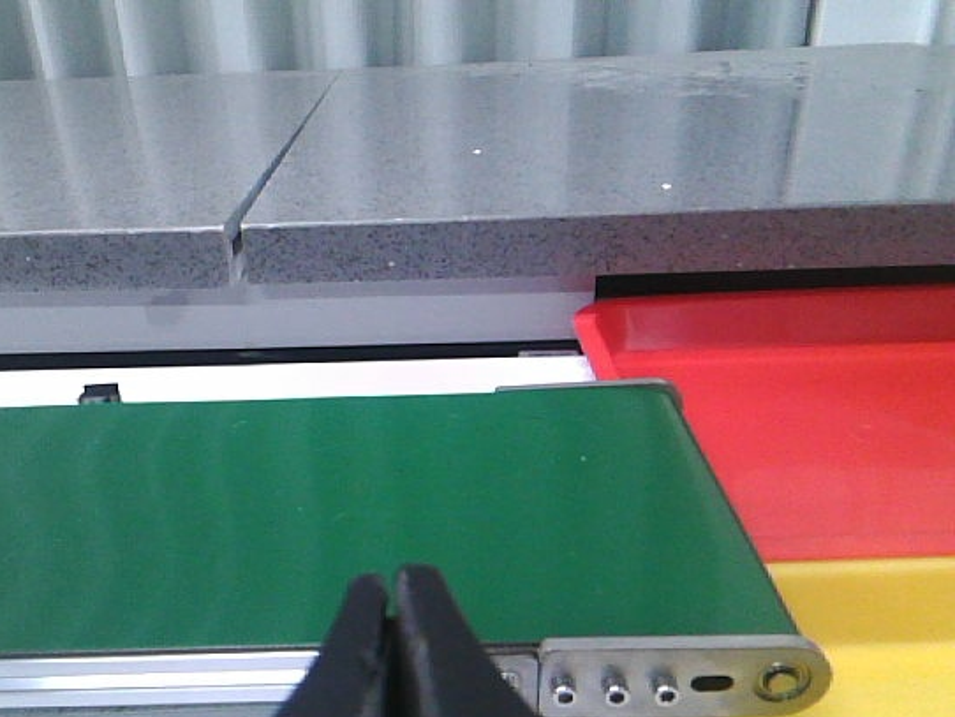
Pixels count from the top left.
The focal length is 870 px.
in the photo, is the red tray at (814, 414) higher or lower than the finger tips Higher
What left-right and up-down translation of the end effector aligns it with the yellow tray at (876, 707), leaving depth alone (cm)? Right: 16.8 centimeters and down: 13.8 centimeters
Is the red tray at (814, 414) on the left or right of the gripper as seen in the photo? Right
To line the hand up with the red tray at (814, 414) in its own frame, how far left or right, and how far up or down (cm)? Right: 23.1 centimeters and down: 10.4 centimeters
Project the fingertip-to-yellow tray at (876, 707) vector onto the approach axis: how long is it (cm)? 15.4 centimeters
